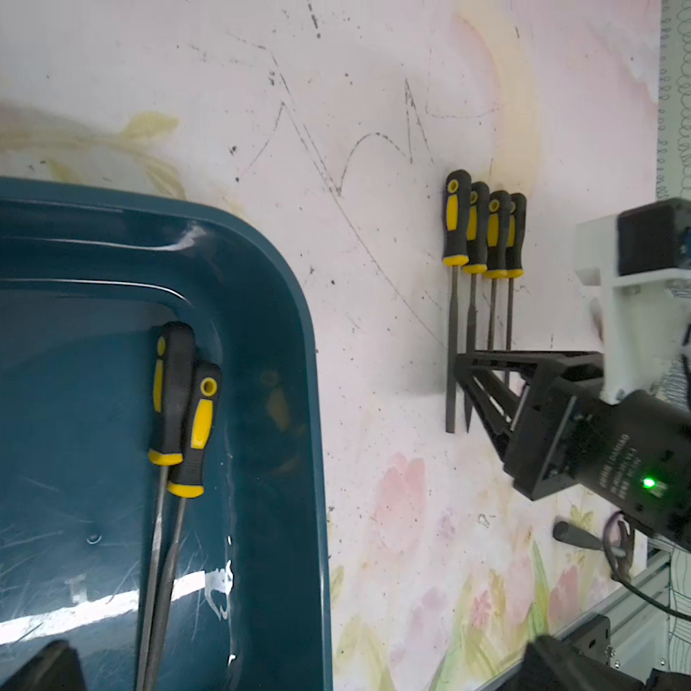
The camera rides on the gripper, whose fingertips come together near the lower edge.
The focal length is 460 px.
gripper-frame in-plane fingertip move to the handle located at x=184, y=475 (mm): 56 to the left, then 41 down
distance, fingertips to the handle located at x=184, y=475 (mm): 139
